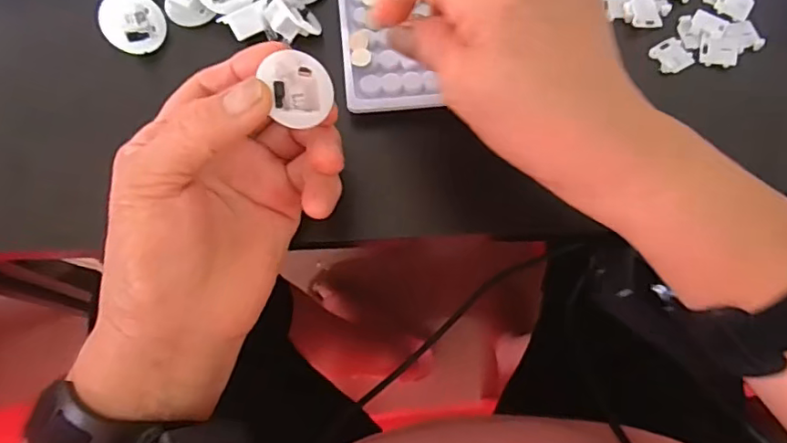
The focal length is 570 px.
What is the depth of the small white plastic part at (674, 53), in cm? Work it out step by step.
Edges: (660, 71), (691, 52)
Actual span ~ 2.2 cm
Apparent span = sqrt((691 - 660)**2 + (71 - 52)**2) = 36 px
Distance from the camera = focal length * actual span / apparent span = 570 * 2.2 / 36 = 34.8 cm
